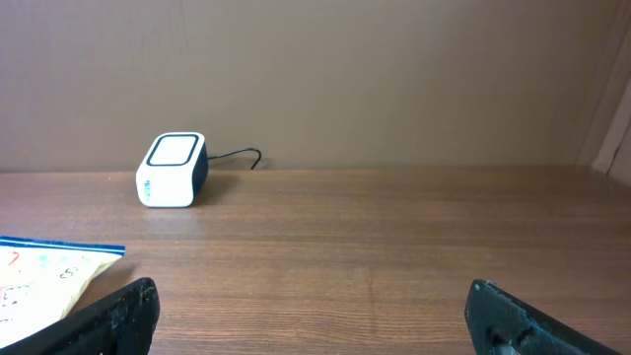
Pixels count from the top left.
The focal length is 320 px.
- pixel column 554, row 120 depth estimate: 59 cm
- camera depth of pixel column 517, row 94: 57 cm
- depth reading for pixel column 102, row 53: 56 cm
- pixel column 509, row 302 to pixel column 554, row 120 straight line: 67 cm
